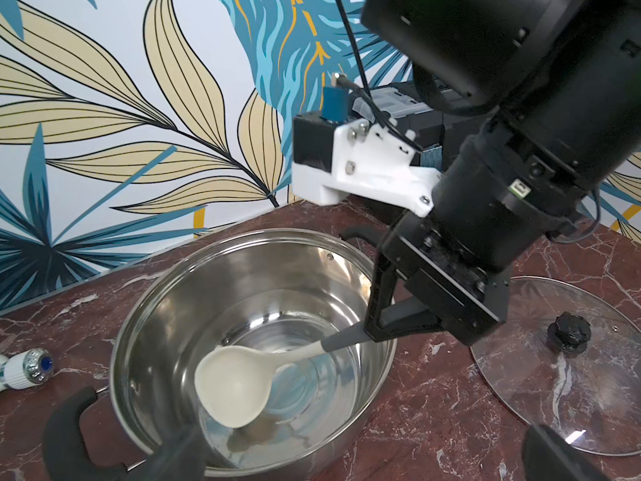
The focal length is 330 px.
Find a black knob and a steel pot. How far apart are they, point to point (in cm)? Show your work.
Black knob: at (569, 331), depth: about 40.8 cm
Steel pot: at (272, 287), depth: about 44.0 cm
Offset across the image: about 37.5 cm
Depth offset = 44.0 - 40.8 = 3.2 cm
Straight-line distance = sqrt(offset across the image^2 + depth offset^2) = sqrt(37.5^2 + 3.2^2) = 37.6 cm
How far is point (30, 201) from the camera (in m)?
0.452
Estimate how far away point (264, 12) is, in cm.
52.1
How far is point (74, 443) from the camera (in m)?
0.237
